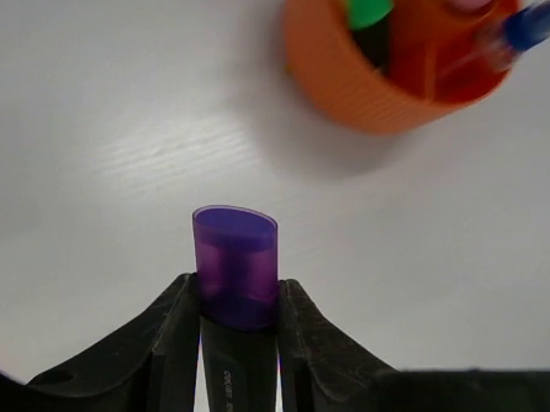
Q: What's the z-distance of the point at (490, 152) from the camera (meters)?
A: Around 0.440m.
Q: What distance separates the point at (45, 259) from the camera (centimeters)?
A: Around 29.8cm.
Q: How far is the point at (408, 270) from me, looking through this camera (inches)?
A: Around 15.5in.
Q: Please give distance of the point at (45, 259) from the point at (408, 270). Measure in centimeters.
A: Around 27.2cm.
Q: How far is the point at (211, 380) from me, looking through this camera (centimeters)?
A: Around 15.4cm.
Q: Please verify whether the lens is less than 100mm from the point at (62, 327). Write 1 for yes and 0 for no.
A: 0
